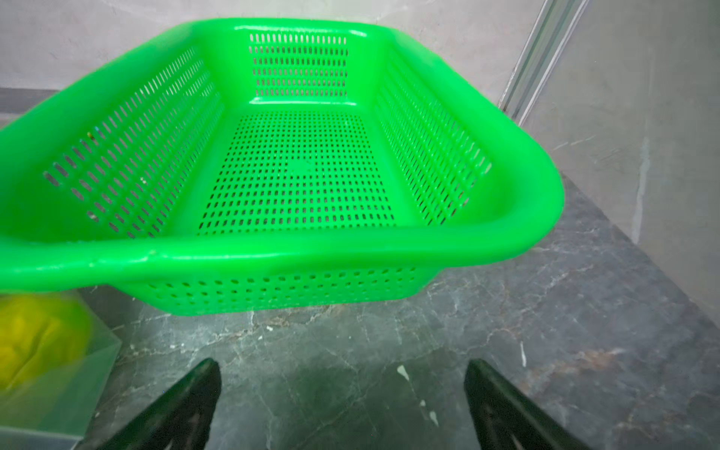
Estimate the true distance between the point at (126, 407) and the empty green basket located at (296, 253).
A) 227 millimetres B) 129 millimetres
B
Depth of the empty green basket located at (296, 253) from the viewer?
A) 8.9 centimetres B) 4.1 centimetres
A
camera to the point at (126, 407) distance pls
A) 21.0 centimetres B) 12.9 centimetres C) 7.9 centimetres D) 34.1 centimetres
B
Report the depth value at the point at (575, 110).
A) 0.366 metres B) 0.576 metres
A
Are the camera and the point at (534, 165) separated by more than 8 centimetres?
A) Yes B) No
A
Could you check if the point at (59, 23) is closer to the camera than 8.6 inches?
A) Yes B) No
B
